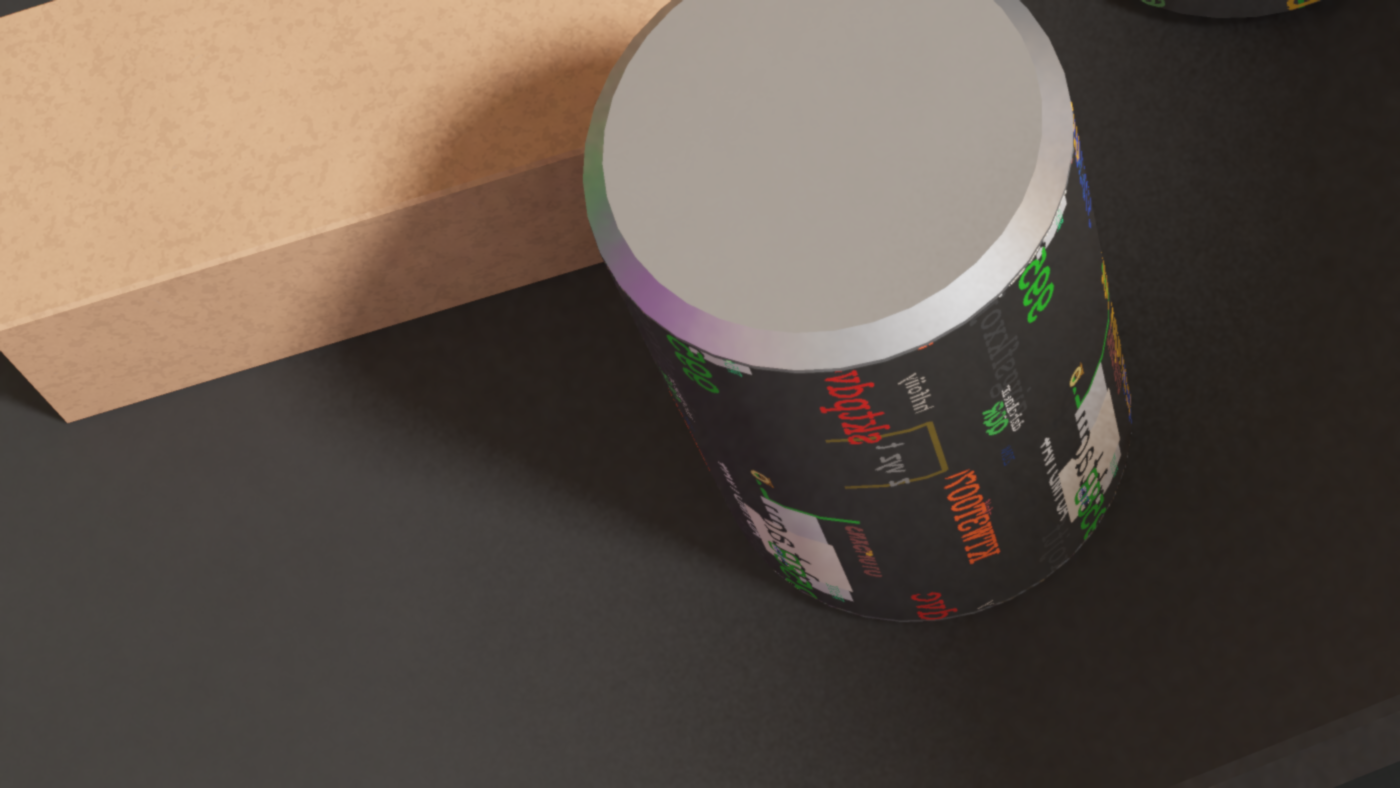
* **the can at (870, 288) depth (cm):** 45.6
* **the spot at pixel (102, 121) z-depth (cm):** 58.3
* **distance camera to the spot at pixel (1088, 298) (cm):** 49.3
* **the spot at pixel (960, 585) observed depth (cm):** 53.4
